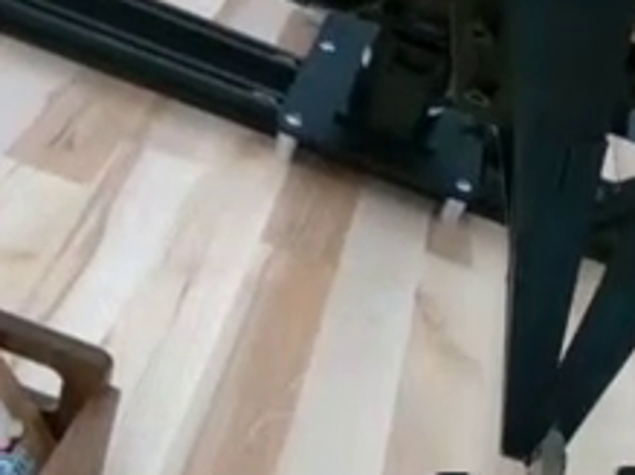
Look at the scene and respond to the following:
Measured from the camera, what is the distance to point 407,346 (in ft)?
1.559

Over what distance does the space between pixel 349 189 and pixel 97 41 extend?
16.7 cm

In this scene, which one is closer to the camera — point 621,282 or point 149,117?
point 621,282

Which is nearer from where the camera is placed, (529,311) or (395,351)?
(529,311)

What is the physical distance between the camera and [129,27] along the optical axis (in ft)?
2.019

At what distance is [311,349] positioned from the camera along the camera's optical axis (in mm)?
454

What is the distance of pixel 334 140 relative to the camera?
0.564 m

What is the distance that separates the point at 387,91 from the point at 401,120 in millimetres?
19

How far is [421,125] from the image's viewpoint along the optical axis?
1.907 feet

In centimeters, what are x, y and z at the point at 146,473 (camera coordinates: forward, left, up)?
(37.3, 6.6, -9.3)

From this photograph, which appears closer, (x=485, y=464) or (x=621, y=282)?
(x=621, y=282)

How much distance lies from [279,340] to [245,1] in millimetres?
337

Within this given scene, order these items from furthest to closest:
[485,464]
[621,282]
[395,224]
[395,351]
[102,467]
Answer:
[395,224] > [395,351] > [485,464] > [102,467] > [621,282]

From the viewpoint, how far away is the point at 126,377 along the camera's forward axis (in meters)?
0.408

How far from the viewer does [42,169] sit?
19.74 inches

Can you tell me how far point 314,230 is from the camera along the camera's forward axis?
527 mm

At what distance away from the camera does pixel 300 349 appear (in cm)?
45.1

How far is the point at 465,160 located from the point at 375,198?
0.208 feet

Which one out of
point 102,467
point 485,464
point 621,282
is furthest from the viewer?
point 485,464

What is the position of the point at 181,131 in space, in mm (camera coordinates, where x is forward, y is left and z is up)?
(566, 75, 58)

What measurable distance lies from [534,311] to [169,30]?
1.665 feet

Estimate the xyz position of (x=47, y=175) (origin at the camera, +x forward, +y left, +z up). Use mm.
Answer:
(501, 131, 29)

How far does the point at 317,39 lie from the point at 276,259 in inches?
7.92
